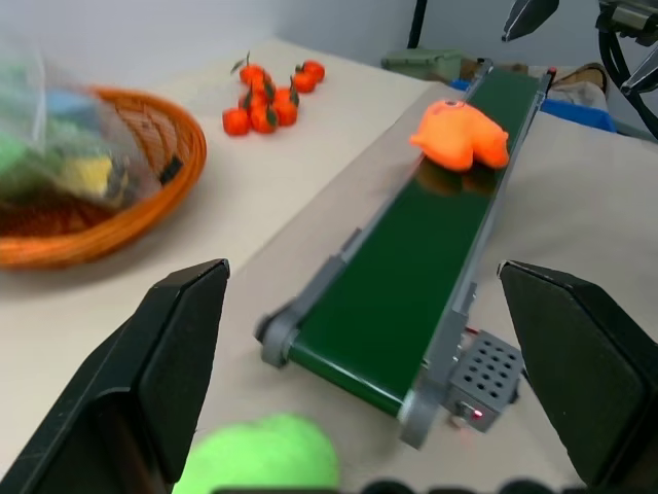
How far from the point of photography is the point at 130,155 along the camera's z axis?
0.357m

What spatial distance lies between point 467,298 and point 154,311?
0.247m

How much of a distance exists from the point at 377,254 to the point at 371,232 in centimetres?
2.7

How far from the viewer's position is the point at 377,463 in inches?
10.19

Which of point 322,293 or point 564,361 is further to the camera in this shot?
point 322,293

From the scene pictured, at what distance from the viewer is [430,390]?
22.6cm

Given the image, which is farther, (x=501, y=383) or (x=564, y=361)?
(x=501, y=383)

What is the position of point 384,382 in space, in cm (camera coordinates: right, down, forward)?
(3.2, 7.6, 23.2)

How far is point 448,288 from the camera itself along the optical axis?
0.944ft

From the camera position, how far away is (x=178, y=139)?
1.442 ft

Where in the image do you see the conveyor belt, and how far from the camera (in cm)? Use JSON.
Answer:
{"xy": [411, 284], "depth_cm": 28.9}

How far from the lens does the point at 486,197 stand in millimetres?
374

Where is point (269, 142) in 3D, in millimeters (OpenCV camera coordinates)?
(-78, -146, 556)

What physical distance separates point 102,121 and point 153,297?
35.7 cm

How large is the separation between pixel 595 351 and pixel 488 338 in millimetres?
243

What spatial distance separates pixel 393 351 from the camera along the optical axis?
247 millimetres

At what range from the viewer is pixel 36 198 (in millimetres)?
339

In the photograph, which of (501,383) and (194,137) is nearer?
(501,383)
